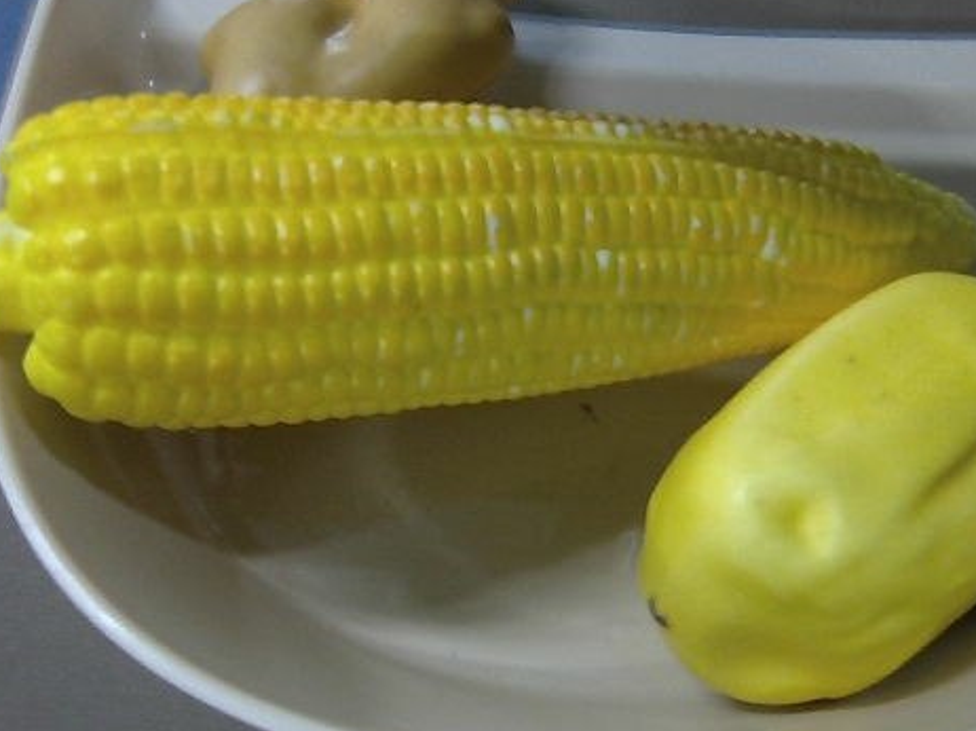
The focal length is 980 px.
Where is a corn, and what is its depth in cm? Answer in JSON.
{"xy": [210, 260], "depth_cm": 14.1}
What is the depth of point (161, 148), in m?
0.143
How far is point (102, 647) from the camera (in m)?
0.211
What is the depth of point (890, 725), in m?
0.154
